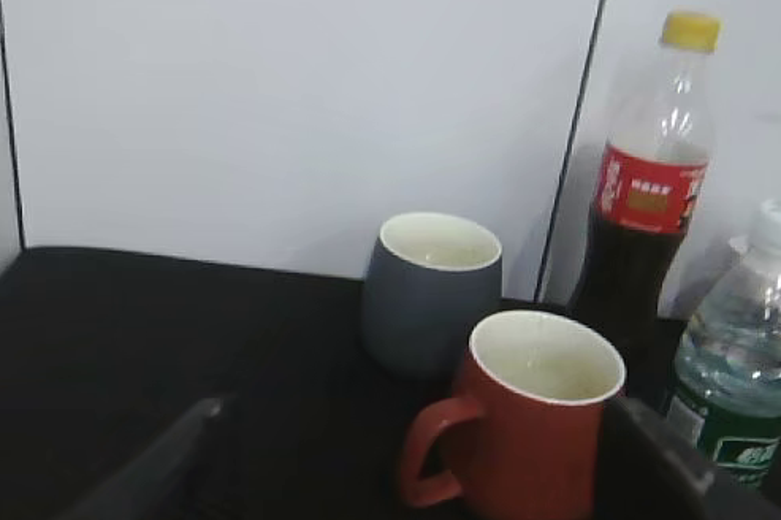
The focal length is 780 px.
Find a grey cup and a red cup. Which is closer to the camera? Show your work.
Grey cup: at (431, 289), depth ≈ 46.3 cm
Red cup: at (521, 420), depth ≈ 35.9 cm
Depths: 35.9 < 46.3
Closer to the camera: red cup
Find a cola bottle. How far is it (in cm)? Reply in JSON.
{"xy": [650, 192], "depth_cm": 46.6}
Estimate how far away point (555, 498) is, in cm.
37.0
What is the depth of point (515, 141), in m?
0.562
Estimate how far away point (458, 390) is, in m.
0.396
